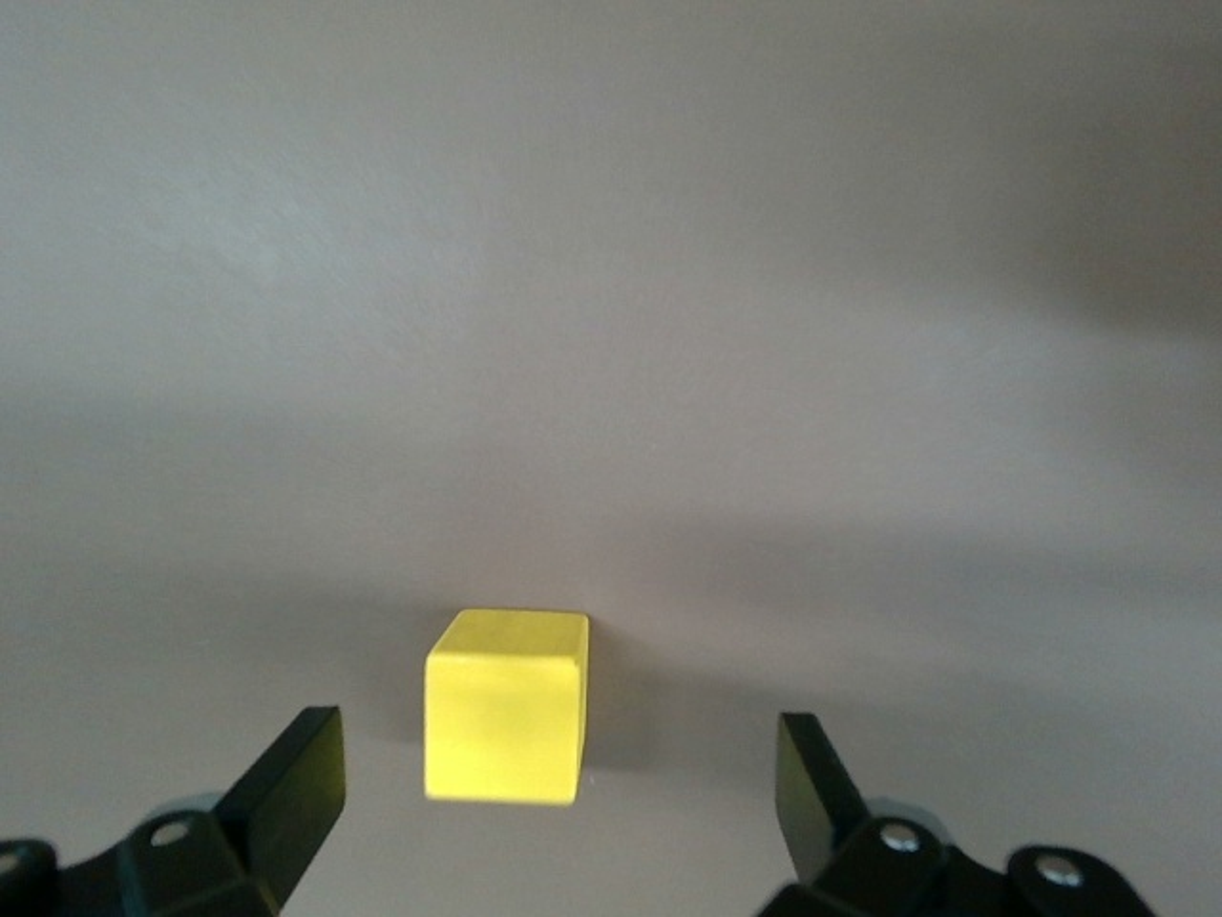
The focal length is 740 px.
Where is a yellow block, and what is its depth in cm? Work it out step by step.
Pixel: (506, 707)
Endpoints: (501, 803), (509, 610)
Size in the image = sqrt((509 - 501)^2 + (803 - 610)^2) = 193 px
True size: about 6.5 cm
Distance = focal length * true size / size in the image = 740 * 6.5 / 193 = 24.9 cm
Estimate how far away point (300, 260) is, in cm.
26.7
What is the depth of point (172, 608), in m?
0.282
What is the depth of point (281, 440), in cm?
27.4
